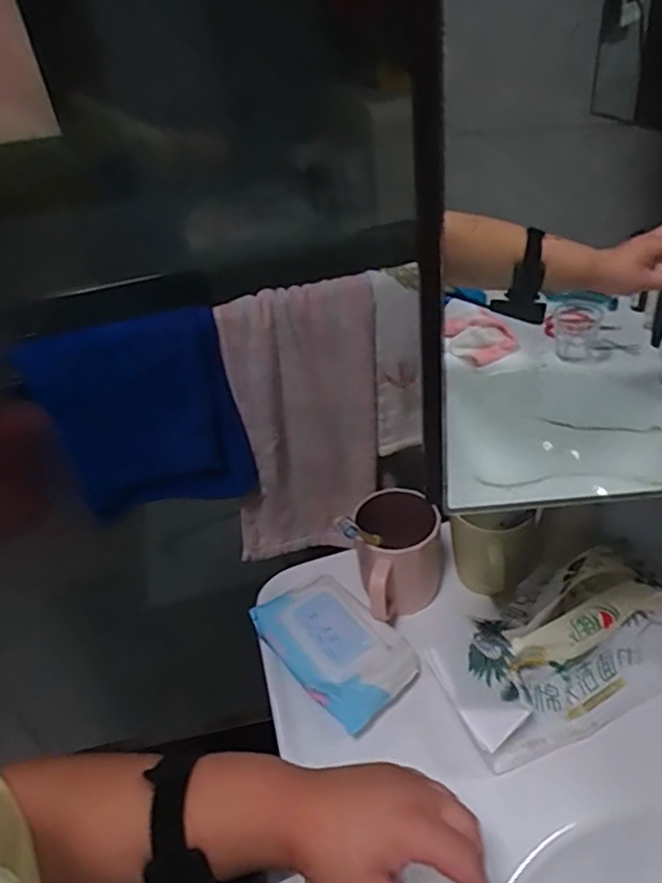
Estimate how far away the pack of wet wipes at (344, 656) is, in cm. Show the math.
Edge pixels: (257, 604), (374, 720)
Real size ≈ 15.4 cm
Size in pixels = √((374 − 257)² + (720 − 604)²) = 165 px
Focal length ≈ 620 px
Depth = focal length × real size ÷ size in pixels = 620 × 15.4 ÷ 165 = 57.9 cm
